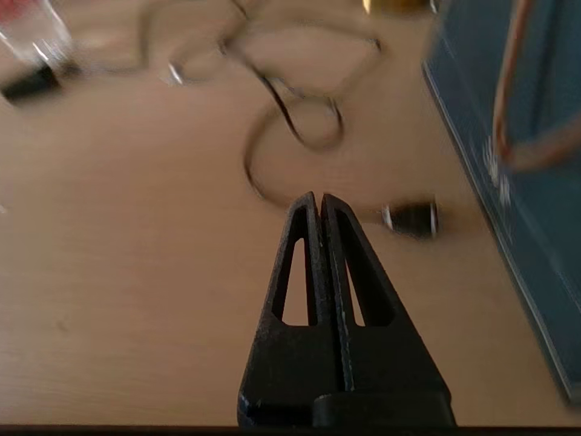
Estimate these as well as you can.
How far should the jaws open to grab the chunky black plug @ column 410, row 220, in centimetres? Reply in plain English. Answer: A grasp on the chunky black plug @ column 410, row 220 requires a jaw opening of about 2.9 cm.
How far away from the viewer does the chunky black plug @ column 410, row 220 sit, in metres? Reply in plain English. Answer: The z-distance from the camera to the chunky black plug @ column 410, row 220 is 0.307 m.
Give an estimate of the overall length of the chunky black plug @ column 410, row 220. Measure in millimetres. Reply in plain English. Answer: Physically, the chunky black plug @ column 410, row 220 is about 41 mm in length.
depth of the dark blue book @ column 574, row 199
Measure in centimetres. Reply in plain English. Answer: Looking through the camera, the dark blue book @ column 574, row 199 is about 21.3 cm away.
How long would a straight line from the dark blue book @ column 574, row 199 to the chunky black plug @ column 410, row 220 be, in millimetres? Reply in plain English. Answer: The direct distance between the dark blue book @ column 574, row 199 and the chunky black plug @ column 410, row 220 works out to 112 mm.
